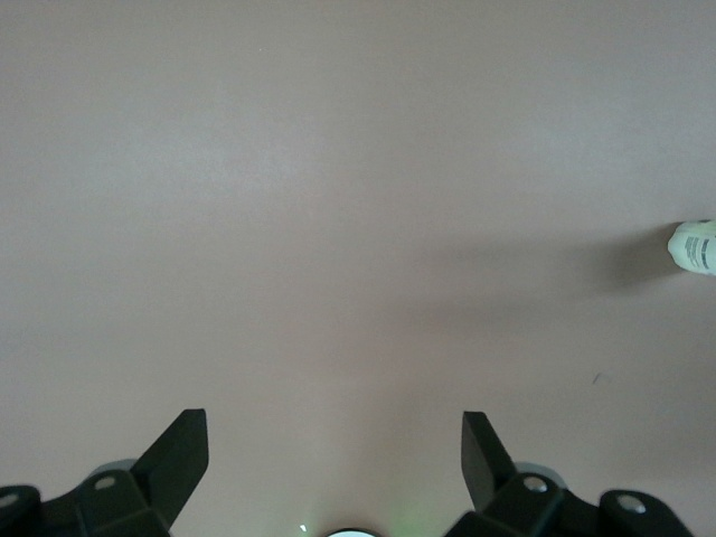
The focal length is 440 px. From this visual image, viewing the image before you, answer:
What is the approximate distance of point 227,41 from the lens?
0.57 meters

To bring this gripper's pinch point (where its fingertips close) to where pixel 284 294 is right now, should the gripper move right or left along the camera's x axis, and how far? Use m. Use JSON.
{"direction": "left", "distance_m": 0.101}

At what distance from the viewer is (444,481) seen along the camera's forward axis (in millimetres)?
690

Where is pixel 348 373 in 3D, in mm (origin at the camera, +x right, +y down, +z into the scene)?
(-20, 151, 655)

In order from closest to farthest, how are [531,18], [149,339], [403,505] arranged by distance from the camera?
1. [531,18]
2. [149,339]
3. [403,505]

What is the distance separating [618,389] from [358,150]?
1.761 ft

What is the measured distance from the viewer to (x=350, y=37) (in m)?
0.57

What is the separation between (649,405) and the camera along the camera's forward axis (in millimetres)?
671

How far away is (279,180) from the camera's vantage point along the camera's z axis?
1.979 ft

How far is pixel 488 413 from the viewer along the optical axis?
2.196 ft

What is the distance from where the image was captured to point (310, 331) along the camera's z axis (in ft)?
2.11

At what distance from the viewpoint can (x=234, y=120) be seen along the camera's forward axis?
0.59 m

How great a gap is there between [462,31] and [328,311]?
424 millimetres

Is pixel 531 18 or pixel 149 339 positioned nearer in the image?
pixel 531 18

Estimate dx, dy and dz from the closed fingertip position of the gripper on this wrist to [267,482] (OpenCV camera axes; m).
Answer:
(-0.139, 0.272, 0.523)

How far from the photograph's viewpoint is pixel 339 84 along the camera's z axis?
0.58 meters

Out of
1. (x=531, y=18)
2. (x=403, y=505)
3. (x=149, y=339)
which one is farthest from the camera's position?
(x=403, y=505)

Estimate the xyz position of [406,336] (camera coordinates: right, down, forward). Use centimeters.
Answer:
(6.7, 9.4, 64.6)

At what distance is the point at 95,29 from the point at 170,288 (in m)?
0.35

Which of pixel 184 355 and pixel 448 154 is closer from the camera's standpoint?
pixel 448 154

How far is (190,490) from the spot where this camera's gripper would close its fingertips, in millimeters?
52

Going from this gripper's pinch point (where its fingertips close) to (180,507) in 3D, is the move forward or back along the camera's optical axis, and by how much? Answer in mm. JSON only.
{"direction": "back", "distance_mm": 34}

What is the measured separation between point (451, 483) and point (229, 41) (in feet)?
2.39

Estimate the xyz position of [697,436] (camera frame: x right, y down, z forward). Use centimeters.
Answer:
(53.2, 25.9, 68.1)

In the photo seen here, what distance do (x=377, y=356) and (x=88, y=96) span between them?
0.54 metres

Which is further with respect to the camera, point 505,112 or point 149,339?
point 149,339

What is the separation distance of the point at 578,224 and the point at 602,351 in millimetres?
200
